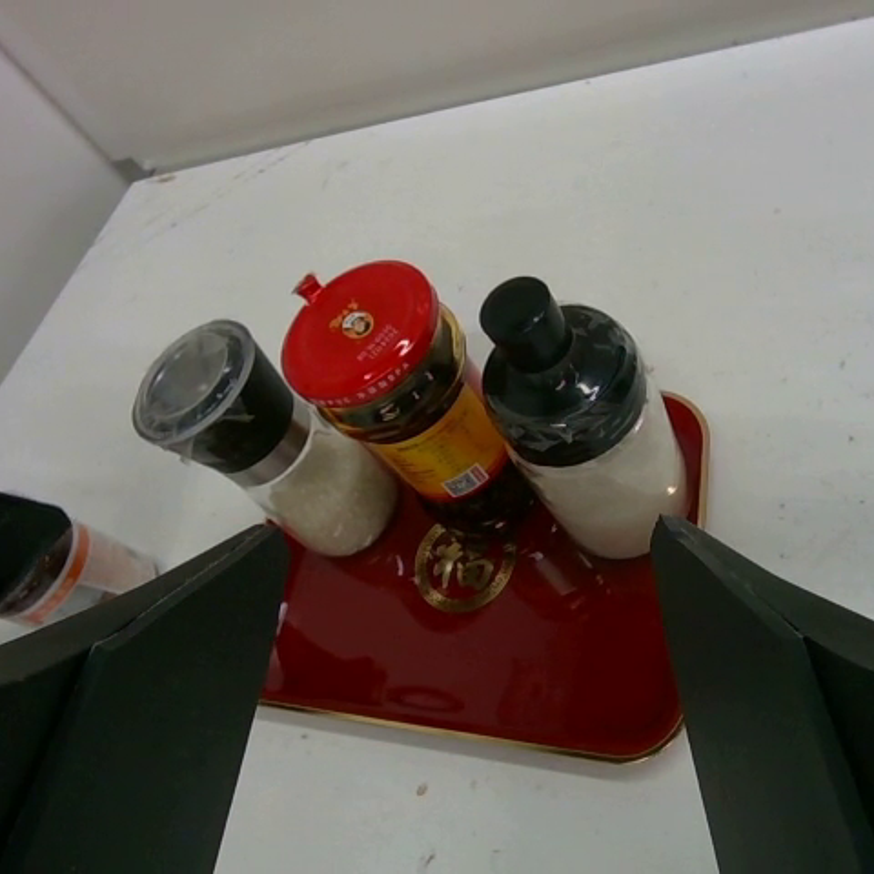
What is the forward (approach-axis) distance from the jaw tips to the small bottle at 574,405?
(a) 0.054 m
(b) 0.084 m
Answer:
b
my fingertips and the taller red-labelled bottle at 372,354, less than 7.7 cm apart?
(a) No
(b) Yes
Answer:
a
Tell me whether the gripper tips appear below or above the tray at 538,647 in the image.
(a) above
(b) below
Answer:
a
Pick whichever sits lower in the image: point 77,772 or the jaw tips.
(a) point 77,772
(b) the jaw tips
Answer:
a
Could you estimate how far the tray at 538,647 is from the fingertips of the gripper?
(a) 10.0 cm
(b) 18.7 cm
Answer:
b
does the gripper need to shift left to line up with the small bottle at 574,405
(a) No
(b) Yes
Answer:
a
